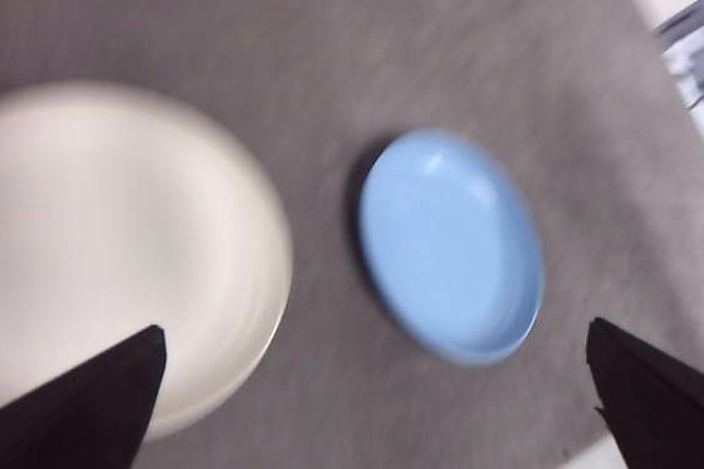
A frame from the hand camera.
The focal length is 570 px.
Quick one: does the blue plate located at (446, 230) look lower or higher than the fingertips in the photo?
higher
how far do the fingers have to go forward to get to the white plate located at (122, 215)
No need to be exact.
about 9 inches
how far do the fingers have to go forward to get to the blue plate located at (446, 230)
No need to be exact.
about 14 inches
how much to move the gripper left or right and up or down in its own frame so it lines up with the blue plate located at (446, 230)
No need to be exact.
right by 2 inches; down by 5 inches
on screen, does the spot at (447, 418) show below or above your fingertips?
below
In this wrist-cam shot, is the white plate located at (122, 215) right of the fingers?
no
